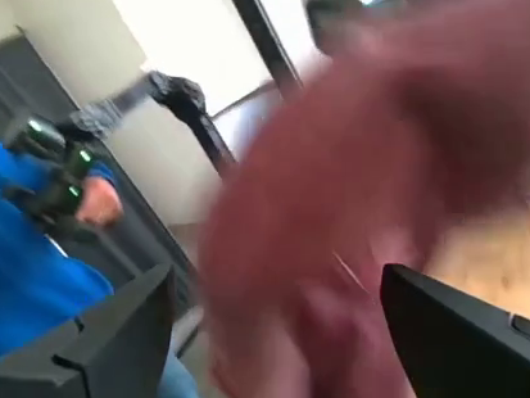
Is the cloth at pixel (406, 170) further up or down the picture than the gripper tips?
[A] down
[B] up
B
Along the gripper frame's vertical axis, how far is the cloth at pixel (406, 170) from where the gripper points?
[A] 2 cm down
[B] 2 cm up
B
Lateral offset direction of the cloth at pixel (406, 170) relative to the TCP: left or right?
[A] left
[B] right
B
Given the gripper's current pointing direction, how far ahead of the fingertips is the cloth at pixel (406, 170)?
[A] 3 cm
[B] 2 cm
A
